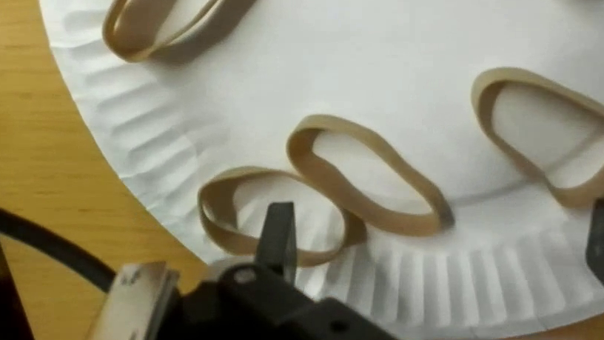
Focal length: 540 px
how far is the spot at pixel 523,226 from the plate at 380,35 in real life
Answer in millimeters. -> 76
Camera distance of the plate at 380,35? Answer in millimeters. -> 160
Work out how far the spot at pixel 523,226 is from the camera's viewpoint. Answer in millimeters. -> 168
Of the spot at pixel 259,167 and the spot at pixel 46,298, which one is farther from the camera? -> spot at pixel 46,298
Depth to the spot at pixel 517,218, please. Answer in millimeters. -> 168
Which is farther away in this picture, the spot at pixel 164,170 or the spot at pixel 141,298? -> spot at pixel 164,170
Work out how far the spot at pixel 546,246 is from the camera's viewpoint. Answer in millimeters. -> 167
